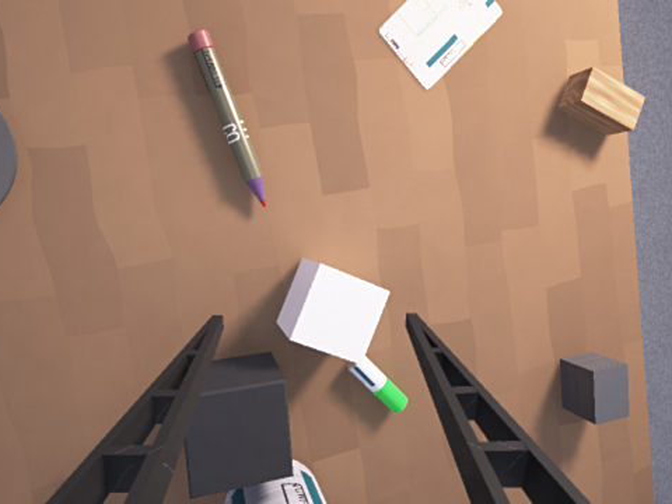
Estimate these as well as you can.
### Camera-to-cube at [240, 427] range? No need to be exact.
25 centimetres.

### What's the z-distance of the card at [437, 32] from the camera? No need to be exact.
33 centimetres.

### Can you estimate how far pixel [84, 77] is from the card at [437, 32]? No need to be exact.
24 centimetres.

### In three-dimensional space, how far apart are the cube at [240, 427] and the battery at [378, 384]? No need to be exact.
11 centimetres.

### What's farther from the viewpoint: the block at [595, 387] or the marker at [227, 111]?
The block.

### Please give distance of the marker at [227, 111] from the block at [595, 387]. No need to be exact.
33 centimetres.

